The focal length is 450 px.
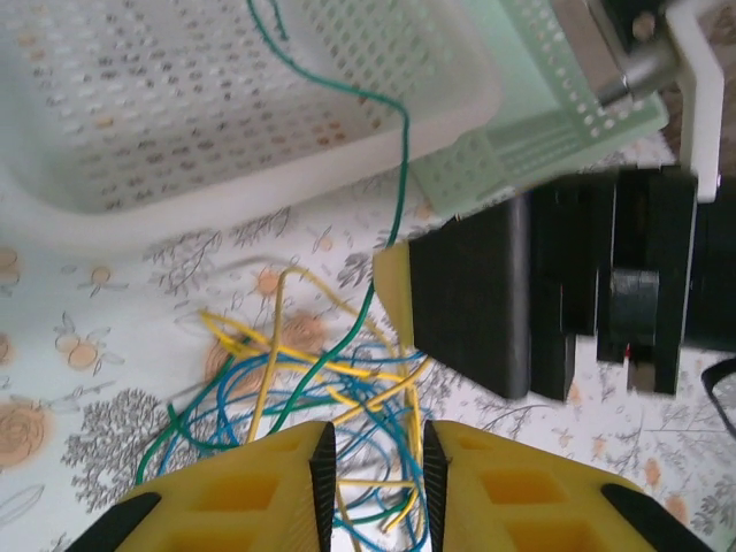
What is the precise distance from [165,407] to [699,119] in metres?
0.248

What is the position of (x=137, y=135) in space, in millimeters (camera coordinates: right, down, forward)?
(-137, -83, 260)

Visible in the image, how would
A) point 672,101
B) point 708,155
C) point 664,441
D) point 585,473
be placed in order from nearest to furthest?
point 585,473 < point 708,155 < point 664,441 < point 672,101

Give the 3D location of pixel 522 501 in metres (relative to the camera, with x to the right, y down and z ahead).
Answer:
(0.024, 0.036, 0.071)

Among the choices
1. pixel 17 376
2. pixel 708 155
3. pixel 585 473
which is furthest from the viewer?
pixel 17 376

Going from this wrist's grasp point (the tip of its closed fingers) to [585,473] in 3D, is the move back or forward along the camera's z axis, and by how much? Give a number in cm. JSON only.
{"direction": "back", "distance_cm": 2.6}

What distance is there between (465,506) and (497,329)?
0.068 meters

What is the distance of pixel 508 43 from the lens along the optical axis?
471mm

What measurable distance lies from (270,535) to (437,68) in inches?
11.18

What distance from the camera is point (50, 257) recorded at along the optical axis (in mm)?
225

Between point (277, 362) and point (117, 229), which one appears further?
point (277, 362)

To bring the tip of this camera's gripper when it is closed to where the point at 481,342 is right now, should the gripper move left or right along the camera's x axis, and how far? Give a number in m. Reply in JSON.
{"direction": "right", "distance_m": 0.029}

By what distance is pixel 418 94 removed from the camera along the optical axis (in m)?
0.296

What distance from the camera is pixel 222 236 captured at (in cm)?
27.0

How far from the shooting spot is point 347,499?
10.11 inches

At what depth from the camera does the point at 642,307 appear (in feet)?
0.363

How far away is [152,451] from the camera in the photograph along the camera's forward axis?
0.219 meters

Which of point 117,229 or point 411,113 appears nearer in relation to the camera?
point 117,229

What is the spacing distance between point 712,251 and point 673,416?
1.235 ft

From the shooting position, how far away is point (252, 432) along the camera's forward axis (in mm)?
233

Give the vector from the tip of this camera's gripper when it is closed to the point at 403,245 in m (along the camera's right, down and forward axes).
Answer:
(0.008, -0.044, 0.043)

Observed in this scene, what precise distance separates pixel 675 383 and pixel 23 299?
0.268 m

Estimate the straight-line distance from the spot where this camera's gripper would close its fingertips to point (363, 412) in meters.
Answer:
0.190

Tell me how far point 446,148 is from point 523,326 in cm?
21.9

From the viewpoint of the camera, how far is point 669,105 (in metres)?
0.607

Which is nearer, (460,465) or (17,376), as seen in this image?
(460,465)

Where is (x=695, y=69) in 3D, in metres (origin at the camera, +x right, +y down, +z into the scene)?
(0.085, -0.054, 0.116)
